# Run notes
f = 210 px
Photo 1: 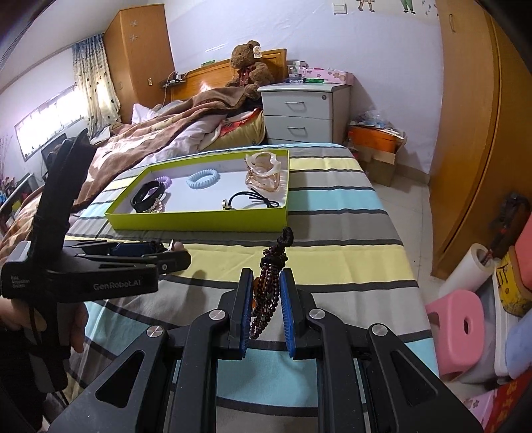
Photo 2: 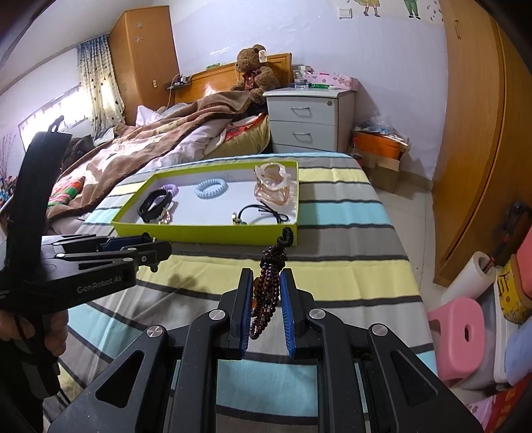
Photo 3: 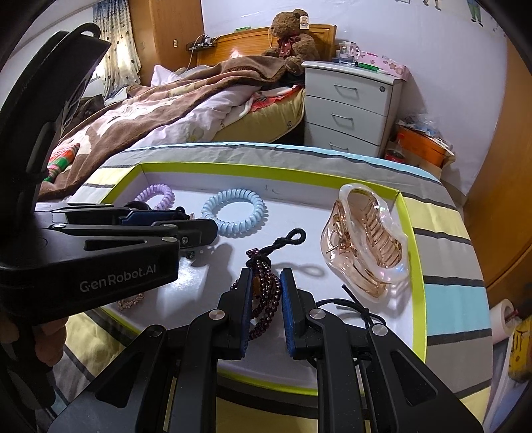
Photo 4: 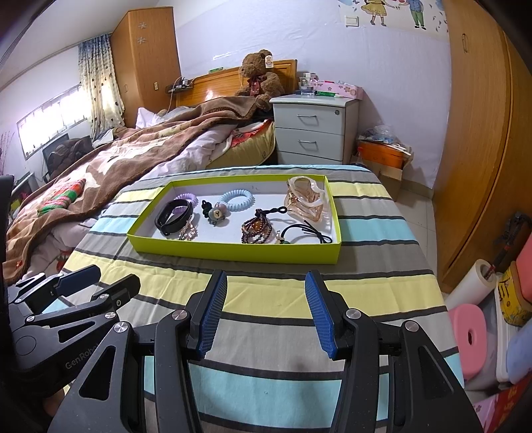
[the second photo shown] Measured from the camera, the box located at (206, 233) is 22.9 centimeters away.
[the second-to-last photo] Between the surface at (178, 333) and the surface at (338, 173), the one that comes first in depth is the surface at (178, 333).
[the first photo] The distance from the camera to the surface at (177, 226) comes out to 23.9 centimeters.
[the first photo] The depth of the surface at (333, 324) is 7.0 centimeters.
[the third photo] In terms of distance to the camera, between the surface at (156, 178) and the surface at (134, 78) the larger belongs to the surface at (134, 78).
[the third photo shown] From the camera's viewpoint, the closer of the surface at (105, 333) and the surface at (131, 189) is the surface at (105, 333).
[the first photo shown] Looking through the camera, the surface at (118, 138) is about 129.9 centimeters away.
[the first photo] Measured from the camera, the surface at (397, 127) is 101.7 centimeters away.
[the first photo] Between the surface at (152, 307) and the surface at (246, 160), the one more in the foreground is the surface at (152, 307).
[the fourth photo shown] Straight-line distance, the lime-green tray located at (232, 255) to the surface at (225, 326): 8.1 centimeters.
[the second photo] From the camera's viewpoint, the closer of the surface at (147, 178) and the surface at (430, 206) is the surface at (147, 178).
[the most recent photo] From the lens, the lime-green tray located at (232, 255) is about 22.7 centimeters away.
